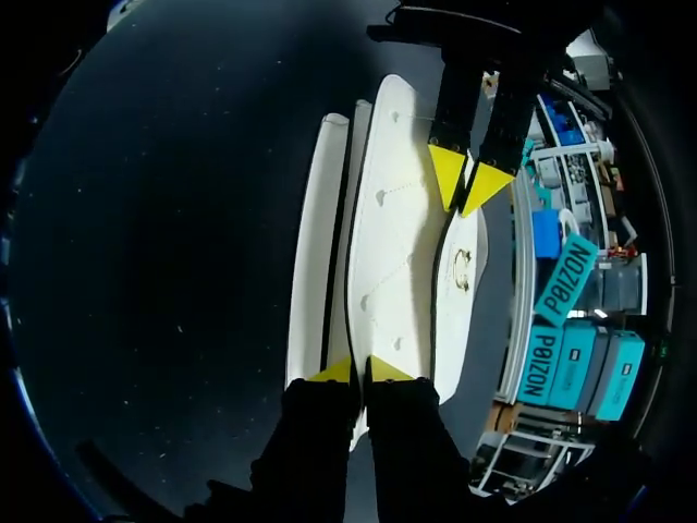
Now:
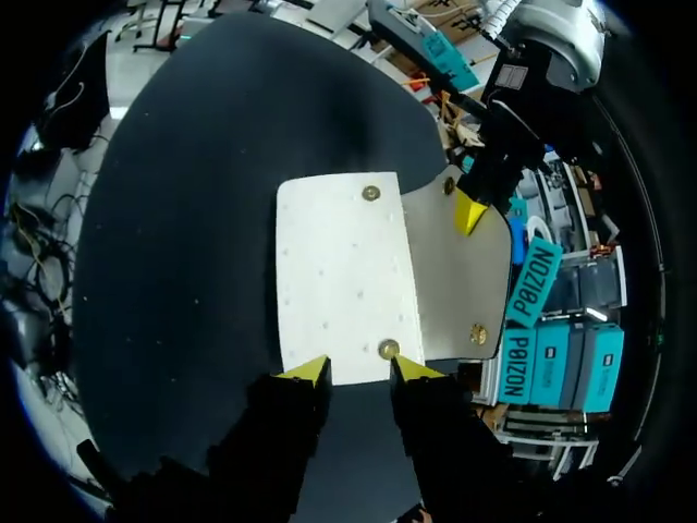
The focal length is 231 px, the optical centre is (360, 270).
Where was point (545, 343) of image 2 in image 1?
[570, 345]
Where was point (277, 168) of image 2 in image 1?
[332, 96]
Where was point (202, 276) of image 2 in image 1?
[189, 276]
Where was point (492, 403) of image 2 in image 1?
[511, 401]
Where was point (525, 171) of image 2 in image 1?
[549, 161]
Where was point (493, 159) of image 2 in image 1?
moved
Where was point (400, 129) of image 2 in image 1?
hidden
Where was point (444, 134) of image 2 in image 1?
hidden
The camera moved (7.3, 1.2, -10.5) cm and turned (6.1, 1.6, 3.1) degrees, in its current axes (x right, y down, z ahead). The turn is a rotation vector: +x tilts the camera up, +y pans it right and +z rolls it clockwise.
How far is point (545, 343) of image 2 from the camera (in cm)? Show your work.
Same point in image 1: (570, 345)
Lens distortion: too large to triangulate
Estimated depth ≈ 67.5 cm
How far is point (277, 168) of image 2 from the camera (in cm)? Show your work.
Same point in image 1: (332, 96)
Lens distortion: too large to triangulate
Estimated depth ≈ 25.9 cm
